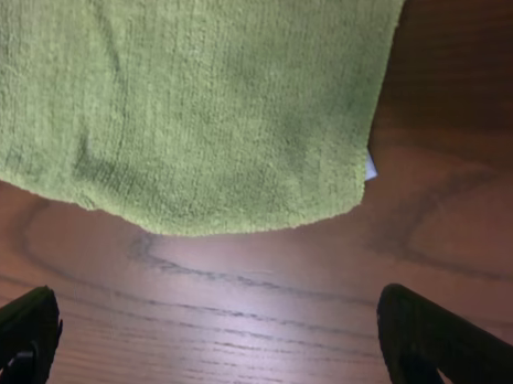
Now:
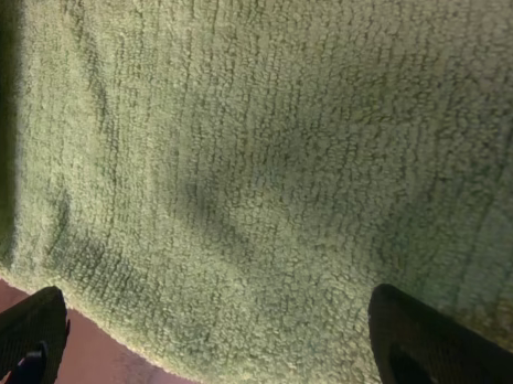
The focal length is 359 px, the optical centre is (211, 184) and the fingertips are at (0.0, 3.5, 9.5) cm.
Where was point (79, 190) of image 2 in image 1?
[96, 124]
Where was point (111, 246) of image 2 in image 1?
[121, 160]
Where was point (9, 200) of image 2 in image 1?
[38, 140]
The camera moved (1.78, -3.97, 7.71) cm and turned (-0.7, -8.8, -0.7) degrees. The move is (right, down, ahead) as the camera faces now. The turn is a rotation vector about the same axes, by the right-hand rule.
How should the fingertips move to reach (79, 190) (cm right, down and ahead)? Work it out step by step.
Match in image 1: (96, 124)
Lens distortion: small
Corrected for the turn = (96, 124) rotated by (0.7, 8.8, 0.7) degrees = (155, 121)
Shift in x = 155 - 79 = 76 px
Pixels from centre = 155 - 211 = -56 px
Depth = (focal length × move right - pixels from centre × move ahead) / shift = (359 × 1.78 - (-56) × 7.71) / 76 = (639.02 - (-431.76)) / 76 = 1070.78 / 76 = 14.1 cm
Right of the camera = (x - centre x) × depth / focal length = (79 - 211) × 14.1 / 359 = -5.2 cm
Down from the camera = (y - centre y) × depth / focal length = (190 - 184) × 14.1 / 359 = 0.2 cm
Offset = (right, down, depth) - fingertips = (-5.2, 0.2, 14.1) - (0.0, 3.5, 9.5) = (-5.2, -3.3, 4.6) cm
Between the fingers? no
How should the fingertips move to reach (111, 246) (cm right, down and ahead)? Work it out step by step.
Match in image 1: (121, 160)
Lens distortion: small
Corrected for the turn = (121, 160) rotated by (0.7, 8.8, 0.7) degrees = (178, 156)
Shift in y = 156 - 246 = -90 px
Pixels from centre = 156 - 184 = -28 px
Depth = (focal length × move down - pixels from centre × move ahead) / shift = (359 × (-3.97) - (-28) × 7.71) / (-90) = (-1425.23 - (-215.88)) / (-90) = -1209.35 / (-90) = 13.4 cm
Right of the camera = (x - centre x) × depth / focal length = (111 - 211) × 13.4 / 359 = -3.7 cm
Down from the camera = (y - centre y) × depth / focal length = (246 - 184) × 13.4 / 359 = 2.3 cm
Offset = (right, down, depth) - fingertips = (-3.7, 2.3, 13.4) - (0.0, 3.5, 9.5) = (-3.7, -1.2, 3.9) cm
Between the fingers? no
